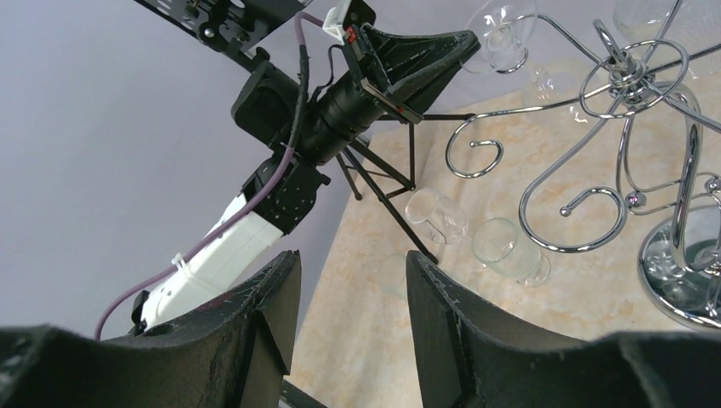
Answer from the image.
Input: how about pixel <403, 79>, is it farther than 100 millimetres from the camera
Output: Yes
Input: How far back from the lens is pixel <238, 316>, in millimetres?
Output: Around 81 millimetres
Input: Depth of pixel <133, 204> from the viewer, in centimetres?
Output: Around 75.2 centimetres
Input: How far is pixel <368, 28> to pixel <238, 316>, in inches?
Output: Around 13.7 inches
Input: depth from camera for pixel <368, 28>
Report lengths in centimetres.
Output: Around 36.3 centimetres
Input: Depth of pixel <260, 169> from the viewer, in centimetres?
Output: Around 41.2 centimetres
